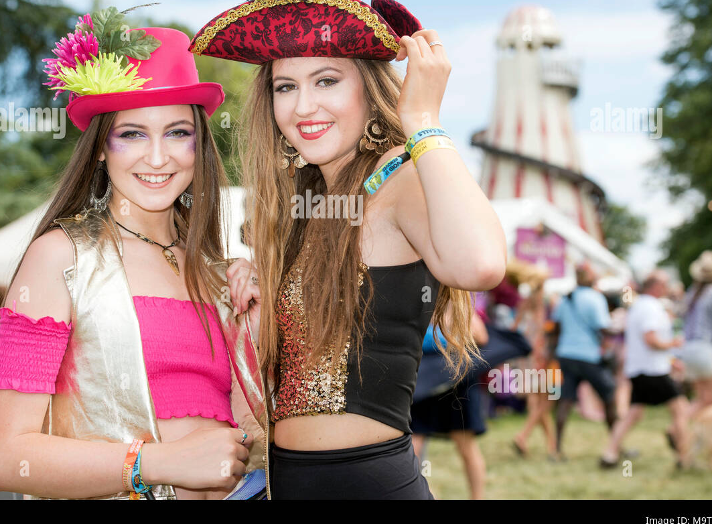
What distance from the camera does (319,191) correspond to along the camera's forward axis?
228 cm

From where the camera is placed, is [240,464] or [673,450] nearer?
[240,464]

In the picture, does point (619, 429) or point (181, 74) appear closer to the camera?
point (181, 74)

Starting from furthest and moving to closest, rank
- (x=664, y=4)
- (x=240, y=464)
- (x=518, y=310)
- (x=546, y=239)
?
(x=664, y=4) > (x=546, y=239) > (x=518, y=310) > (x=240, y=464)

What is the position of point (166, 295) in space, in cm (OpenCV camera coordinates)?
(-53, 9, 204)

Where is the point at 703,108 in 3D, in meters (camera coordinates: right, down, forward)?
(10.45, -4.64, 22.36)

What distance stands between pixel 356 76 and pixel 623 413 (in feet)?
30.3

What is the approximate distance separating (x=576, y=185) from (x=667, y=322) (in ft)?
70.6

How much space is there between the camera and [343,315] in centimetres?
187

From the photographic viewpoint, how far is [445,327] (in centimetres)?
230

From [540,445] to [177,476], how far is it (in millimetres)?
7625

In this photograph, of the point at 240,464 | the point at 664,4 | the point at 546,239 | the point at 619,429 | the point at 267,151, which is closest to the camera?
the point at 240,464

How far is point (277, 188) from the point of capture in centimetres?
224

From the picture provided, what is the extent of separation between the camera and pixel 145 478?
1.76 meters

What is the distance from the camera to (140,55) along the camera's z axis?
208cm

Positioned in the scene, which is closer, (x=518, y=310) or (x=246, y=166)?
(x=246, y=166)

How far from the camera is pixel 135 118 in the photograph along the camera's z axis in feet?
6.75

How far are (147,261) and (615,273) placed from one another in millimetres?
14120

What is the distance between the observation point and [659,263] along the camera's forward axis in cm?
2837

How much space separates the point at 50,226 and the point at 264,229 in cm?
59

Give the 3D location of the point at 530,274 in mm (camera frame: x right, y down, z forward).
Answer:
(2392, 166, 10161)

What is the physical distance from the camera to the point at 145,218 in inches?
85.8
